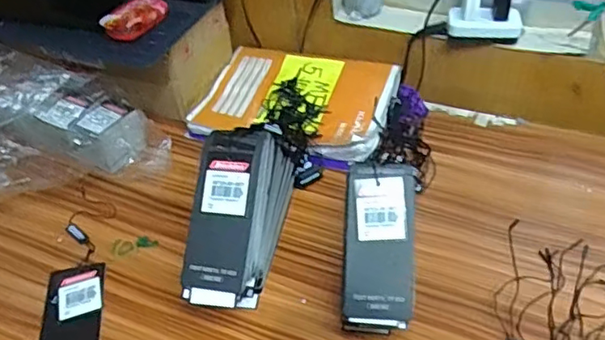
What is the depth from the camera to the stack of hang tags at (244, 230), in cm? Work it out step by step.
Edge pixels: (255, 130), (224, 308)
Physical size across the view: about 14.8 cm
Size in the image = sqrt((255 - 224)^2 + (308 - 130)^2) = 181 px
Focal length: about 580 px
Depth = focal length * physical size / size in the image = 580 * 14.8 / 181 = 47.4 cm
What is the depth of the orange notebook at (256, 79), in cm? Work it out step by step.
Edge pixels: (200, 101), (385, 122)
Physical size across the view: about 20.6 cm
Size in the image = sqrt((385 - 200)^2 + (122 - 101)^2) = 186 px
Depth = focal length * physical size / size in the image = 580 * 20.6 / 186 = 64.2 cm
